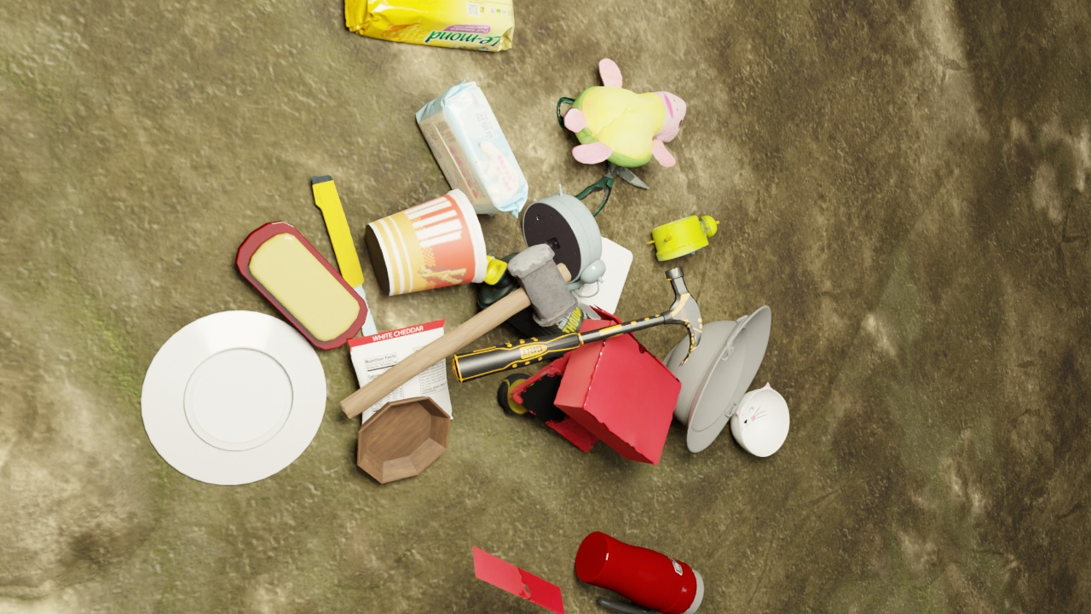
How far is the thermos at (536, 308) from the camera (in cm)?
109.6
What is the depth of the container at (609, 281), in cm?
116.6
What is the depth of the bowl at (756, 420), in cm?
133.4
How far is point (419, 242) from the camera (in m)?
0.934
